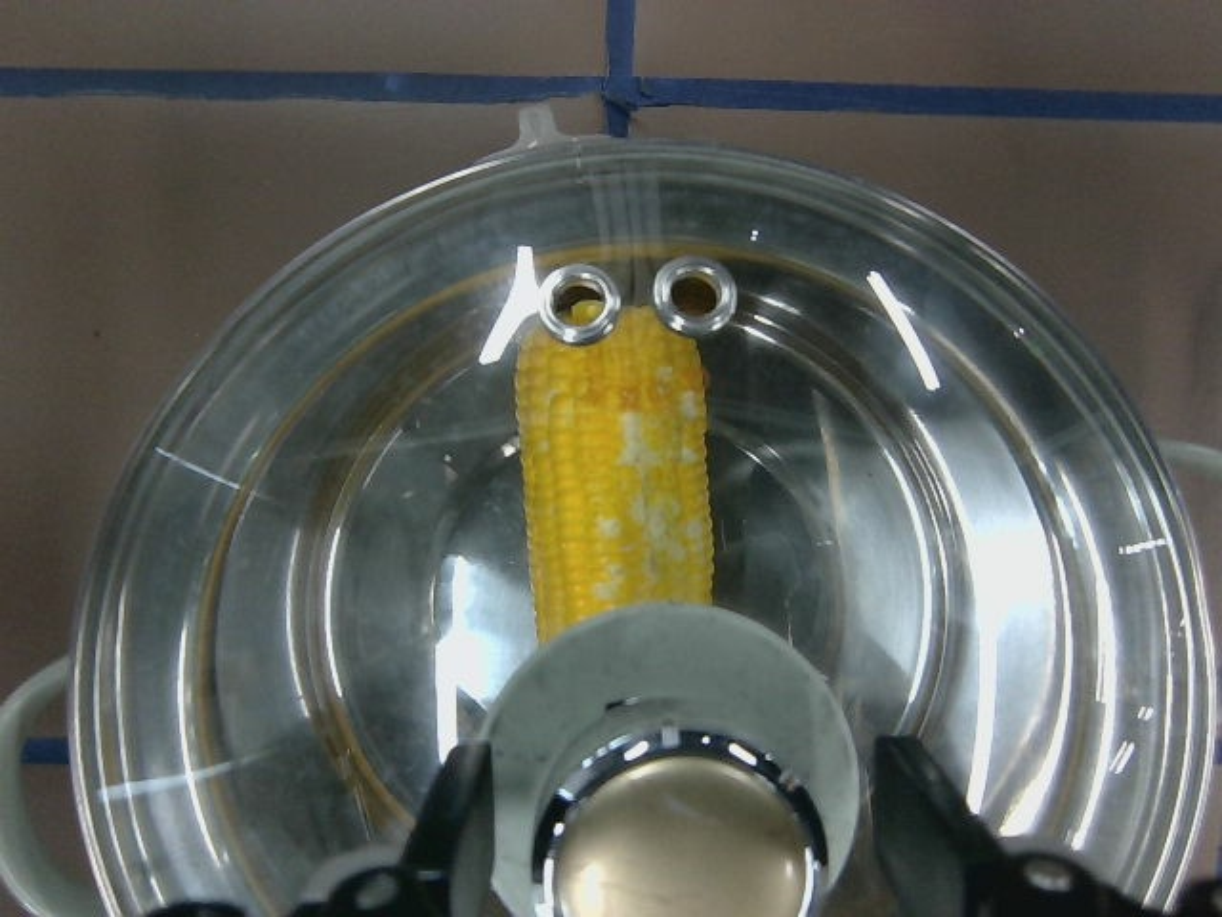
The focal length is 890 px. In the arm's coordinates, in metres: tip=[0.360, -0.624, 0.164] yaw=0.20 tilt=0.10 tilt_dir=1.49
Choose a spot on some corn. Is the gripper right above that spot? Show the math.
Corn: pixel (613, 421)
Spot straight below the gripper: (680, 778)
Gap right in the picture ≈ -0.008 m
Gap up in the picture ≈ 0.066 m
Picture right, in the arm's axes = (cos(yaw), sin(yaw)) = (cos(0.20), sin(0.20)) = (0.980, 0.199)
Picture up, in the arm's axes = (-sin(yaw), cos(yaw)) = (-0.199, 0.980)
Move = gap right × picture right + gap up × picture up = -0.008 × (0.980, 0.199) + 0.066 × (-0.199, 0.980) = (-0.021, 0.063) m
Goal = tip + move = (0.360, -0.624) + (-0.021, 0.063) = (0.339, -0.561) m
Length of the move = √((-0.021)² + 0.063²) = 0.066 m
Lined up (within 0.02 m)? 0.066 ≥ 0.02, so no
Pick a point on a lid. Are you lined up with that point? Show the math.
Lid: pixel (948, 516)
Spot straight below the gripper: (680, 778)
Gap right in the picture ≈ 0.083 m
Gap up in the picture ≈ 0.038 m
Picture right, in the arm's axes = (cos(yaw), sin(yaw)) = (cos(0.20), sin(0.20)) = (0.980, 0.199)
Picture up, in the arm's axes = (-sin(yaw), cos(yaw)) = (-0.199, 0.980)
Move = gap right × picture right + gap up × picture up = 0.083 × (0.980, 0.199) + 0.038 × (-0.199, 0.980) = (0.074, 0.054) m
Goal = tip + move = (0.360, -0.624) + (0.074, 0.054) = (0.434, -0.570) m
Length of the move = √(0.074² + 0.054²) = 0.092 m
Lined up (within 0.02 m)? 0.092 ≥ 0.02, so no
